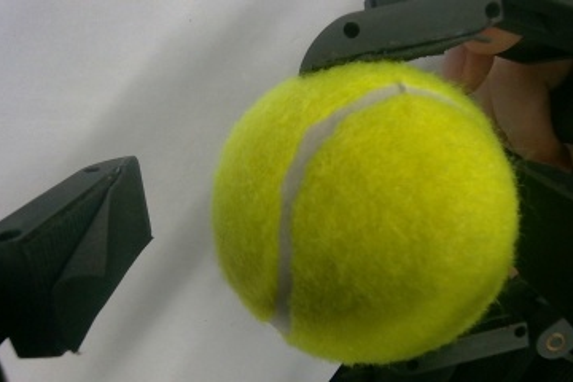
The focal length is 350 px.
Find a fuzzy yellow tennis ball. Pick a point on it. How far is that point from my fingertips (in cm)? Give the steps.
Where the fingertips would meet: at (317, 176), depth: about 10.8 cm
Fuzzy yellow tennis ball: at (366, 204), depth: about 5.0 cm
Ahead = object depth - fingertip depth = 5.0 - 10.8 = -5.8 cm
Right of the fingertips: about 0.5 cm
Down from the fingertips: about 0.7 cm
Straight-line distance = sqrt(ahead^2 + right^2 + down^2) = sqrt((-5.8)^2 + 0.5^2 + 0.7^2) = 5.9 cm
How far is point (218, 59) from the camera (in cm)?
14.6
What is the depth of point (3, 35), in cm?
12.0
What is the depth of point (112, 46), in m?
0.132
